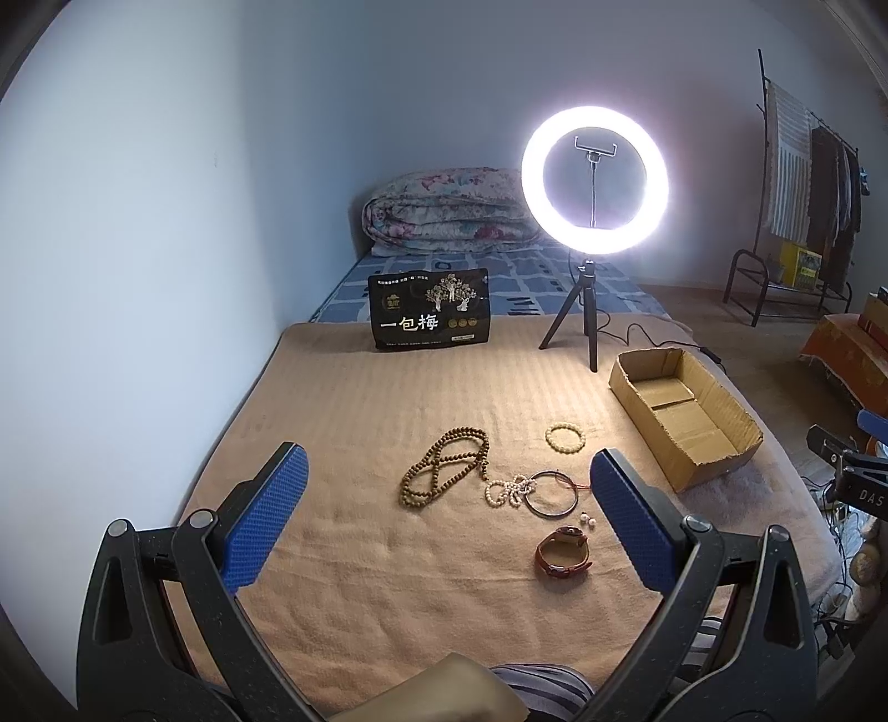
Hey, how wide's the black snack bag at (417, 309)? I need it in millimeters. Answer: 151
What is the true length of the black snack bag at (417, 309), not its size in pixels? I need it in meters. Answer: 0.234
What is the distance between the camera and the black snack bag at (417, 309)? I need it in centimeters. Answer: 66.0
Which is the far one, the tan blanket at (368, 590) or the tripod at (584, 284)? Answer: tripod
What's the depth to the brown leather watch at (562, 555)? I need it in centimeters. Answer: 31.2
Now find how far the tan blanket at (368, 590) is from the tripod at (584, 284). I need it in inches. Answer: 23.1
